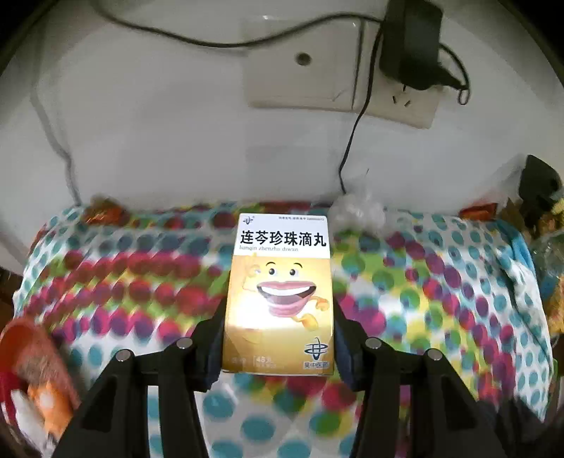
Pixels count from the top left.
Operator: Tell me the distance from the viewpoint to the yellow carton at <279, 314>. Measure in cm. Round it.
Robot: 9 cm.
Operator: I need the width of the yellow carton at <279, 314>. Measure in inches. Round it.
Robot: 2 in.
